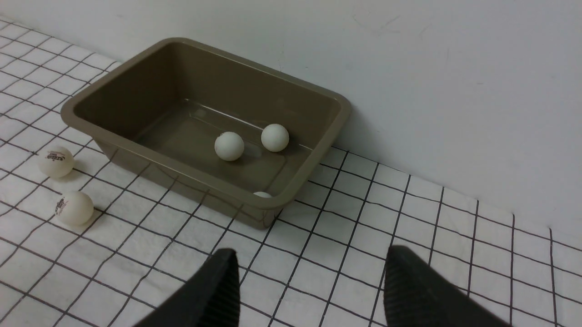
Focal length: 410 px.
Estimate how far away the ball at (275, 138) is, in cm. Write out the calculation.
Real span ~ 3.9 cm
Endpoints: (275, 124), (275, 151)
Span in the image = 151 - 124 = 27 px
Depth = focal length * real span / span in the image = 410 * 3.9 / 27 = 59.2 cm
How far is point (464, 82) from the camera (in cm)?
47.3
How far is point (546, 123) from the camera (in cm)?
46.3
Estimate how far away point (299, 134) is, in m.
0.61
